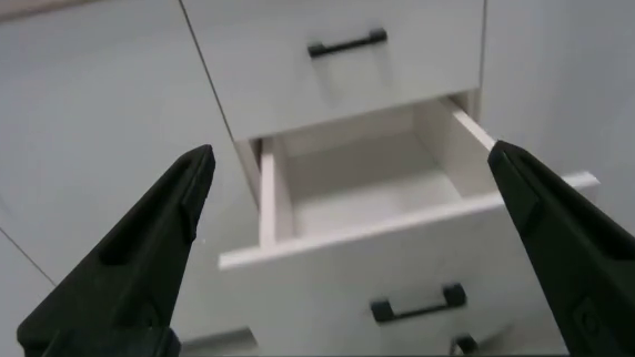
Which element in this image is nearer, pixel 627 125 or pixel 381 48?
pixel 381 48

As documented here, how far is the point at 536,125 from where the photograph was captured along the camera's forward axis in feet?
1.898

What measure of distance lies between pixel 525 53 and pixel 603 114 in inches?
8.11

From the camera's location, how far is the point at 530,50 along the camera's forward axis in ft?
1.665

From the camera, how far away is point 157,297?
87 mm

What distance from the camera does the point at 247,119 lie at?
51.1cm

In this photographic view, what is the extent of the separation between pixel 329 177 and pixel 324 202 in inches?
2.57

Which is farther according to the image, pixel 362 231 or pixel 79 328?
pixel 362 231

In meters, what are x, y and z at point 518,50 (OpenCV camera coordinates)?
(0.286, -0.182, 0.505)

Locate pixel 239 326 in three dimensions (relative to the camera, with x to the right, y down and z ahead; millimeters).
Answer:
(-155, 297, 733)

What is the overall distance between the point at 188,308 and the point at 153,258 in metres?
0.675

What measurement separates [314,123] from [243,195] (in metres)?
0.161

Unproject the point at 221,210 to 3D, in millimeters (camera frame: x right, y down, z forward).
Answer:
(-151, 51, 583)

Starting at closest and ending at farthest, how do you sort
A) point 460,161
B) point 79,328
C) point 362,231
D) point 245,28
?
point 79,328, point 362,231, point 245,28, point 460,161

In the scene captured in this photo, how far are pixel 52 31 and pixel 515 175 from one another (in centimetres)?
50.8

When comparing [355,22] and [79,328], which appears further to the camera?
[355,22]

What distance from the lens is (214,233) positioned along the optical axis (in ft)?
1.990

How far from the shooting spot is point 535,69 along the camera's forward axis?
525 millimetres

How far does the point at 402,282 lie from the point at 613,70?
48.7cm

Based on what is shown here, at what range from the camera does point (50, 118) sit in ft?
1.570

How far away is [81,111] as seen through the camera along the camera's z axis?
1.570 ft

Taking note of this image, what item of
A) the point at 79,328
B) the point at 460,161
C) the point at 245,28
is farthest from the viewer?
the point at 460,161

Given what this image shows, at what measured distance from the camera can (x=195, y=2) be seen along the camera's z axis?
1.399ft
